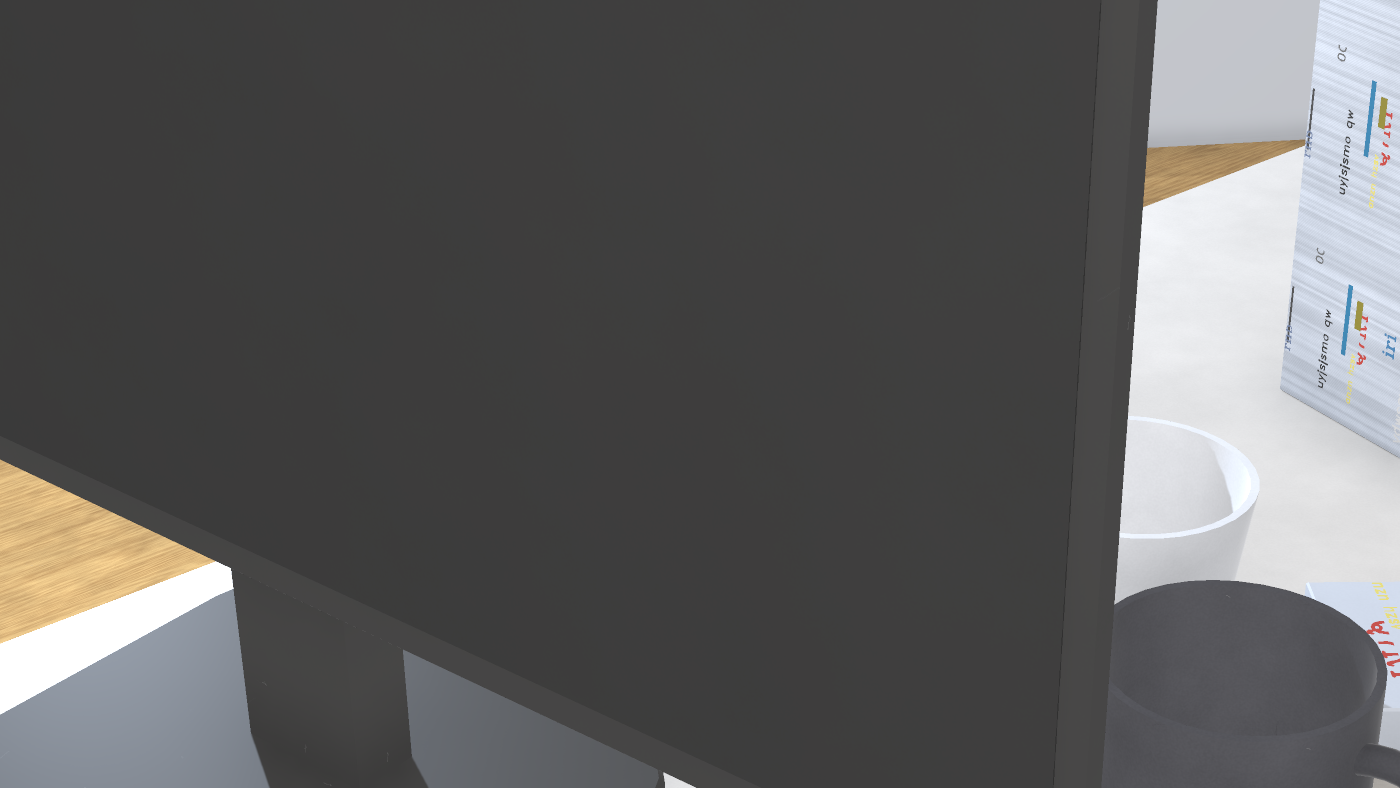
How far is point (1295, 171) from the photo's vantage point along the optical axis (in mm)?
1339

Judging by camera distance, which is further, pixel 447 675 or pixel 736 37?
pixel 447 675

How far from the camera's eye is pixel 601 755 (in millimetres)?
845

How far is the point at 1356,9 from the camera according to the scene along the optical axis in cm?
100.4

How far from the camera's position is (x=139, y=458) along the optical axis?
822 mm

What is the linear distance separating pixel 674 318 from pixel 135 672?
35.3cm

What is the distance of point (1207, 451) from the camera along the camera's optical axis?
867 mm

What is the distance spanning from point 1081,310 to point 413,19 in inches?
8.30

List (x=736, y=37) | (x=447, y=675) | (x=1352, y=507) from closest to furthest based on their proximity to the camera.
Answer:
(x=736, y=37)
(x=447, y=675)
(x=1352, y=507)

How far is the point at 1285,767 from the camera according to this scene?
0.714 meters

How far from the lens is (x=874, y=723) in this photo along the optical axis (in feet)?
2.105

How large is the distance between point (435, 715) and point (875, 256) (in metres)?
0.350

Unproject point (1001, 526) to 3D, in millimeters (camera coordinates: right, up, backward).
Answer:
(73, -32, -588)

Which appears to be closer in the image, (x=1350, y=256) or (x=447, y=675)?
(x=447, y=675)

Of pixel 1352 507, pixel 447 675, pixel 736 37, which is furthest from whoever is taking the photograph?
pixel 1352 507

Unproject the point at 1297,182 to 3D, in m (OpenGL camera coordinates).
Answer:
(0.325, 0.115, -1.324)

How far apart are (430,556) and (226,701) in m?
0.177

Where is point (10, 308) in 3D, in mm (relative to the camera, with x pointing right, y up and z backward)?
(-237, 29, -839)

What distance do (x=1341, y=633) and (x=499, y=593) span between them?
0.873 feet

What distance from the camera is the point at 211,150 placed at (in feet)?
2.406

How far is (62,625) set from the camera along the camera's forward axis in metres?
0.944

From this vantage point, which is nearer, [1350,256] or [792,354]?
[792,354]

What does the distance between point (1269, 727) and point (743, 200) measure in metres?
0.312
